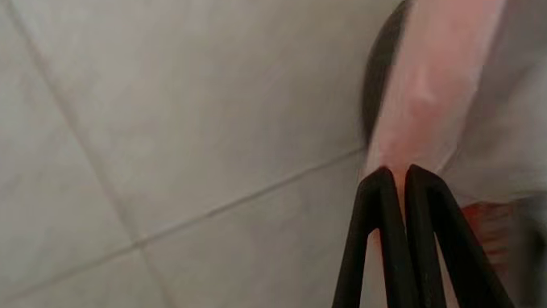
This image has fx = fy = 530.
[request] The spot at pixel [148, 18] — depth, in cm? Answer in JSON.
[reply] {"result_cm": 34.6}
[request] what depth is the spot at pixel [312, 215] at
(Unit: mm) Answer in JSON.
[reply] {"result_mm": 374}
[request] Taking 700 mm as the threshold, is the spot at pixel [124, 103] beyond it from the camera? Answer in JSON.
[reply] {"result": false}
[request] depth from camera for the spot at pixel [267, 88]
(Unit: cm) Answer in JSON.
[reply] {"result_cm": 35.9}
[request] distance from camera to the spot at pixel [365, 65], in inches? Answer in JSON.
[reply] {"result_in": 14.3}
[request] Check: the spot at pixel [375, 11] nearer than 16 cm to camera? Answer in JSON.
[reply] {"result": false}
